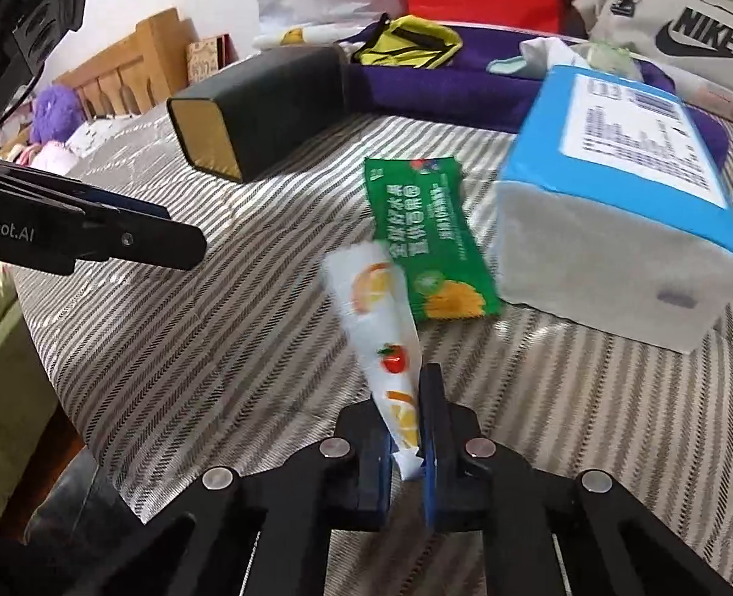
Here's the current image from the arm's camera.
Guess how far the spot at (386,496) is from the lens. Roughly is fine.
7 centimetres
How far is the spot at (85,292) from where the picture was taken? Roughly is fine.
19 centimetres
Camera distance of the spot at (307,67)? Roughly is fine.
23 centimetres
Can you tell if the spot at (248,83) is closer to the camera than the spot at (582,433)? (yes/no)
No
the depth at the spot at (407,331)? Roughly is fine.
10 centimetres
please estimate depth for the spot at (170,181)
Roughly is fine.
26 centimetres
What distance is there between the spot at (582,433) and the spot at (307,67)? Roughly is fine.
27 centimetres
